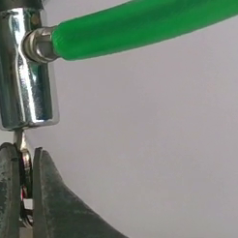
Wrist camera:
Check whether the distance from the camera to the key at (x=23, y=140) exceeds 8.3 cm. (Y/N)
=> Y
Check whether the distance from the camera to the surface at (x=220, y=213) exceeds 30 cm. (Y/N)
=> Y
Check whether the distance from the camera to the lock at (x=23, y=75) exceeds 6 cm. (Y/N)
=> Y
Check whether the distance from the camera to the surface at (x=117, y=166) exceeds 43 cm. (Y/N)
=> Y
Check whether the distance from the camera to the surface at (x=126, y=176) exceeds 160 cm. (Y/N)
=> N
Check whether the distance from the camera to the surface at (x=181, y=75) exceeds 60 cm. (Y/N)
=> Y
